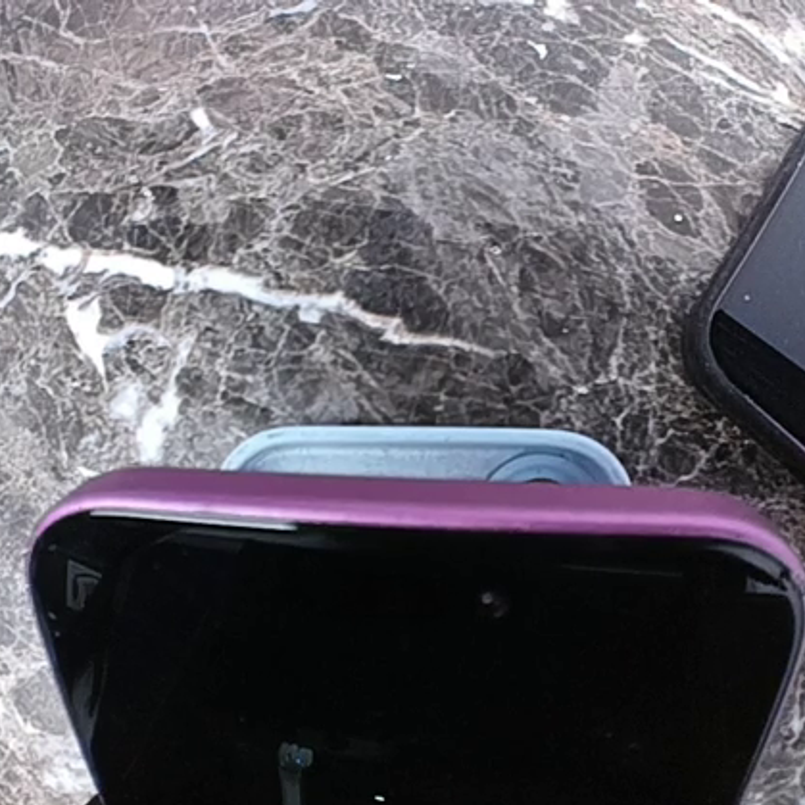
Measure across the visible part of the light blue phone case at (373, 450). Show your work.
True span ≈ 7.2 cm
Endpoints: (237, 446), (616, 458)
Apparent span = √((616 - 237)² + (458 - 446)²) = 379 px
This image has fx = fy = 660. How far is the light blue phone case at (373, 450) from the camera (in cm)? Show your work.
Depth = focal length · true span / apparent span = 660 · 7.2 / 379 = 12.5 cm
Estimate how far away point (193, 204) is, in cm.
13.3
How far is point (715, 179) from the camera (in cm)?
12.6
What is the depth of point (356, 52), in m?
0.135
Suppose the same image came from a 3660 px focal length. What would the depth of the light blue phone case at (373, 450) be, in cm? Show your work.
Depth = focal length · true span / apparent span = 3660 · 7.2 / 379 = 69.5 cm
